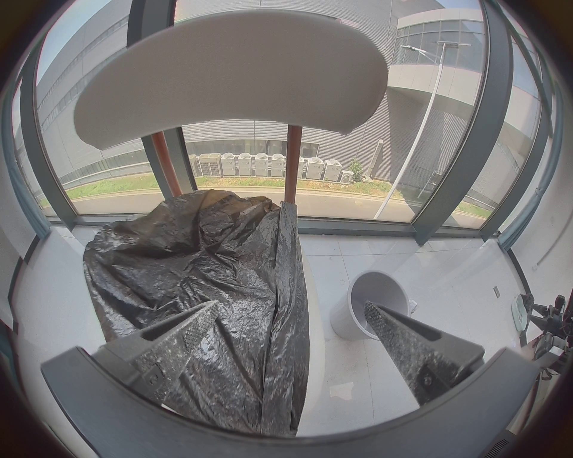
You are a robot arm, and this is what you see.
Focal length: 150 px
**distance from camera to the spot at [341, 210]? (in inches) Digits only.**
34.2

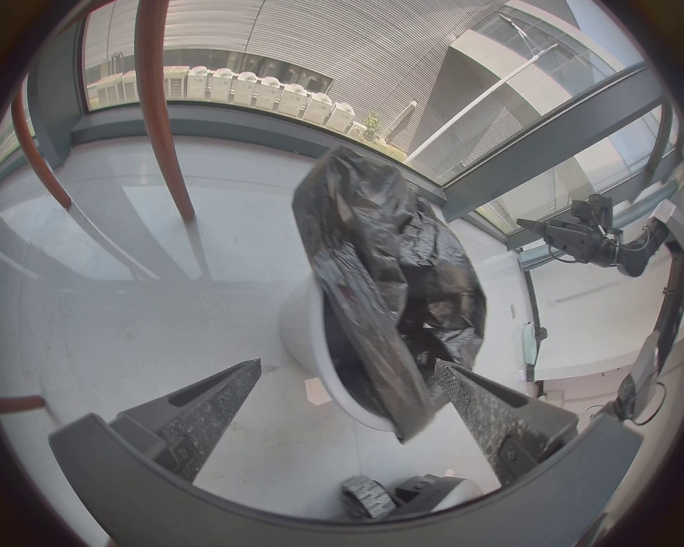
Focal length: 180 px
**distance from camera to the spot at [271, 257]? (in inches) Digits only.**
13.9

